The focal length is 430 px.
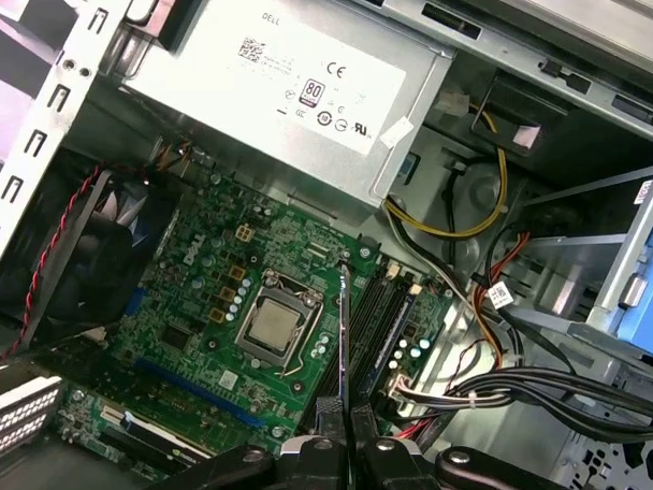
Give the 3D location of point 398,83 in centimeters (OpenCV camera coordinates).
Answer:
(3.3, -7.4, 19.5)

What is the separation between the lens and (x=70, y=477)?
0.301 m

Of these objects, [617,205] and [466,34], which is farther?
[617,205]

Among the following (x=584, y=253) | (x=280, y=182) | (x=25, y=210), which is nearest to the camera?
(x=25, y=210)

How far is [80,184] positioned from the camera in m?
0.198

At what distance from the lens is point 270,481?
10.2 centimetres

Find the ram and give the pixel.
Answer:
(343, 332)

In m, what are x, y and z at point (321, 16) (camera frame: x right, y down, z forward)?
(-0.002, -0.105, 0.195)

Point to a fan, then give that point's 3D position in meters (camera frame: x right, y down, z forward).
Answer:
(89, 255), at (-0.125, 0.005, 0.221)

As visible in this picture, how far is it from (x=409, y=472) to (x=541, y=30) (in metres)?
0.178

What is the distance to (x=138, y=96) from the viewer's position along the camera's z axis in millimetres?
206

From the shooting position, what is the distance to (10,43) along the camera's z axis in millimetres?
314

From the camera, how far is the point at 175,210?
0.334 m

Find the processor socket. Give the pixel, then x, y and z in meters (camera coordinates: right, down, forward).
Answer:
(273, 325), at (-0.041, 0.062, 0.328)

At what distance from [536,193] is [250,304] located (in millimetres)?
242

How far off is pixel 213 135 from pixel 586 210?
21.5cm

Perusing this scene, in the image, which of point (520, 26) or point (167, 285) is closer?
point (520, 26)

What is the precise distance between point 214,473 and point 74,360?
0.241 m

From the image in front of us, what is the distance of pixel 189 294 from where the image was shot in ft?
1.094

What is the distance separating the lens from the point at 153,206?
26.5 centimetres
